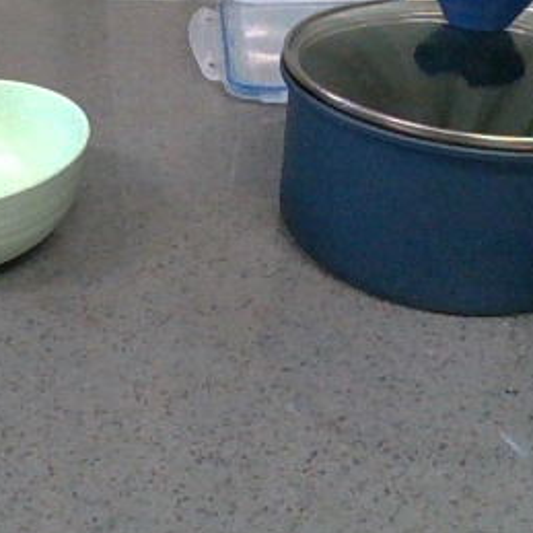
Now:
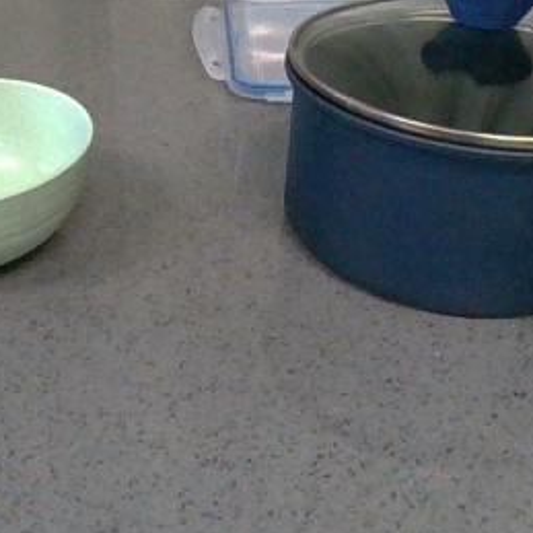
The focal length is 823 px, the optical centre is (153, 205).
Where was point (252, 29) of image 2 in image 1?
[247, 31]
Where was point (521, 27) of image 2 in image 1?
[513, 29]
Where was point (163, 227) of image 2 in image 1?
[159, 227]
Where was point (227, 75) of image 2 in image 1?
[223, 76]
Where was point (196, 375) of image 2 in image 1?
[192, 373]
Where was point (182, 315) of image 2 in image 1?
[177, 314]
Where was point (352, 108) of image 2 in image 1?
[346, 108]
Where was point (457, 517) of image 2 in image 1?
[450, 513]
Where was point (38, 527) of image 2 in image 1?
[35, 524]
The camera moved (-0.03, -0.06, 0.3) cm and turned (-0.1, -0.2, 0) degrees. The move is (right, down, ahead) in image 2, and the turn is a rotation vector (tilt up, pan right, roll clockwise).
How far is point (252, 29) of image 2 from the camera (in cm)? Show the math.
Match in image 1: (247, 31)
Lens distortion: small
With the camera's turn undone = (247, 31) rotated by (0.1, 0.2, 0) degrees = (250, 29)
Parallax in x = 250 − 252 = -2 px, too small to triangulate
Estimated depth ≈ 52.7 cm
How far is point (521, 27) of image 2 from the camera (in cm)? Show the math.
Match in image 1: (513, 29)
Lens distortion: small
With the camera's turn undone = (513, 29) rotated by (0.1, 0.2, 0) degrees = (517, 27)
Parallax in x = 517 − 521 = -4 px, too small to triangulate
Estimated depth ≈ 38.9 cm
